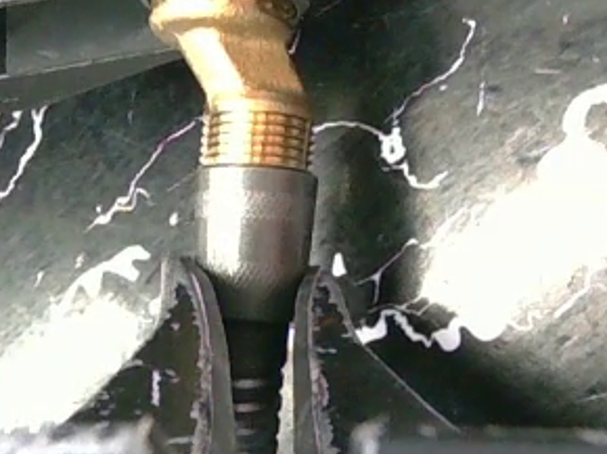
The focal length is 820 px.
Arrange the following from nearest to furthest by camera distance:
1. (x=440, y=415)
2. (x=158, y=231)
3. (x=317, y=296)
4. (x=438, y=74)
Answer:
1. (x=440, y=415)
2. (x=317, y=296)
3. (x=438, y=74)
4. (x=158, y=231)

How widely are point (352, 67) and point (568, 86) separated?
0.146ft

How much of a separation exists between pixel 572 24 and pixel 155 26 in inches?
2.85

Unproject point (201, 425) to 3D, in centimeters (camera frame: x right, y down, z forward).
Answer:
(-1.0, 1.9, 8.1)

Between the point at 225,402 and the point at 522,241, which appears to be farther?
the point at 522,241

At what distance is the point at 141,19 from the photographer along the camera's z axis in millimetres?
164

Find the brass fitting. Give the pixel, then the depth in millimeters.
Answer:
(239, 74), 134 millimeters

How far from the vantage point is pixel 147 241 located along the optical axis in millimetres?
192

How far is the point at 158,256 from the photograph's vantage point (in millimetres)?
189

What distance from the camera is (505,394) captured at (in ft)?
0.457

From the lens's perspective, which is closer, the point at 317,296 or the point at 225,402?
the point at 225,402

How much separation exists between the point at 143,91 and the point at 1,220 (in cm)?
5.9

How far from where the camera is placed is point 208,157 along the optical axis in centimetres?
13.8

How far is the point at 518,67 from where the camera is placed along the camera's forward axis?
147 mm

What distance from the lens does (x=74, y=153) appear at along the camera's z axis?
8.35 inches

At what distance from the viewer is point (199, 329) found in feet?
0.363

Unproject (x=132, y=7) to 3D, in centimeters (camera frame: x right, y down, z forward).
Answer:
(-3.5, -4.5, 16.5)

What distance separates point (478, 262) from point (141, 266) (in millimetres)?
82
